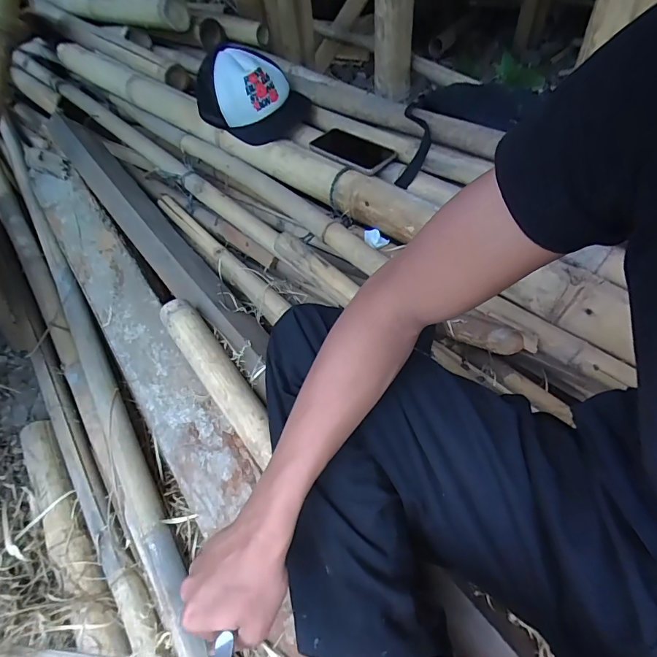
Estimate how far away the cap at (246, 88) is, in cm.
87.0
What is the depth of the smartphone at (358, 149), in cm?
77.2
